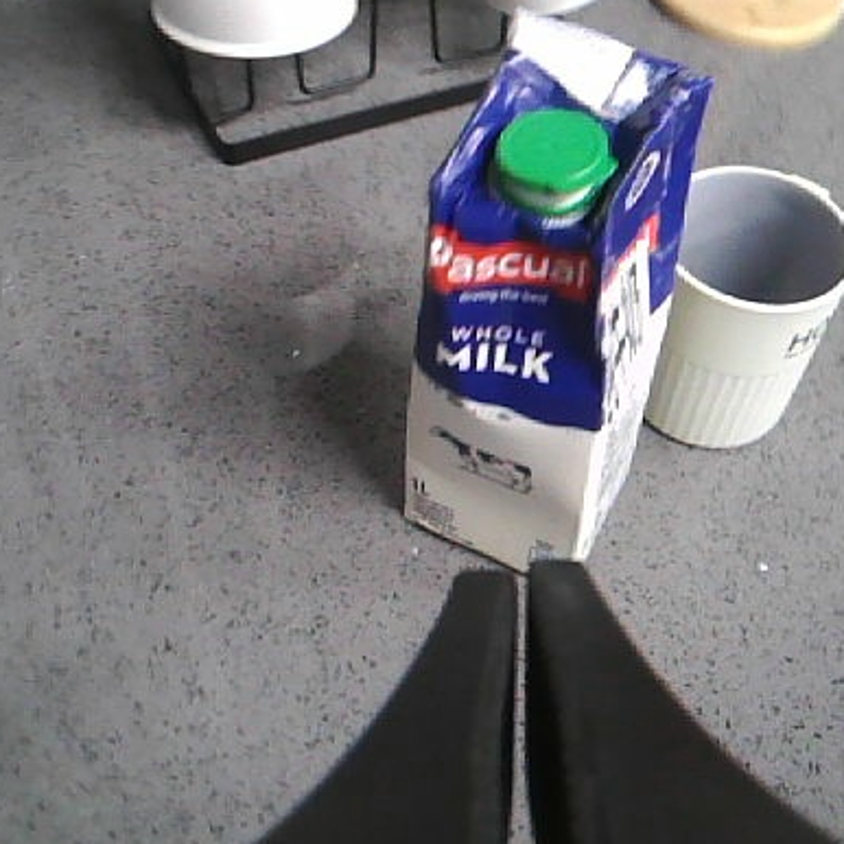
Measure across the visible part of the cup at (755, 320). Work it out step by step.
True size ≈ 11.5 cm
Edges: (730, 447), (784, 175)
Size in the image = √((784 − 730)² + (447 − 175)²) = 277 px
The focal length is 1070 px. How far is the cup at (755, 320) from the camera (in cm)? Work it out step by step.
Depth = focal length × true size / size in the image = 1070 × 11.5 / 277 = 44.4 cm
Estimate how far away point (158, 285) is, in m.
0.508
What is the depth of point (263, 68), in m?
0.606
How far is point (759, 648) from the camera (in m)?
0.402
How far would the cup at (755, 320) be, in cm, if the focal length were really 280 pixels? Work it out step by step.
Depth = focal length × true size / size in the image = 280 × 11.5 / 277 = 11.6 cm
